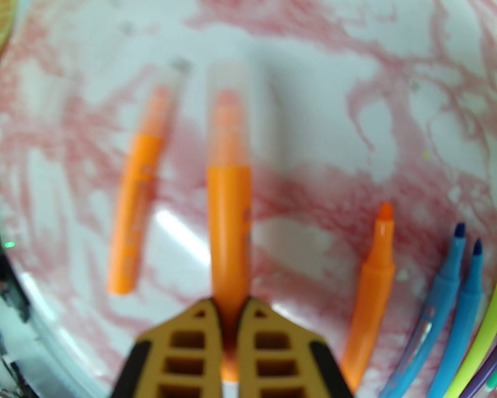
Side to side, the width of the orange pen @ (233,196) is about 1.4 centimeters.
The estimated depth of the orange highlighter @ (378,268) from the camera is 8.8 centimeters.
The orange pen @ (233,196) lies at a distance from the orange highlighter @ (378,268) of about 6.6 centimeters.
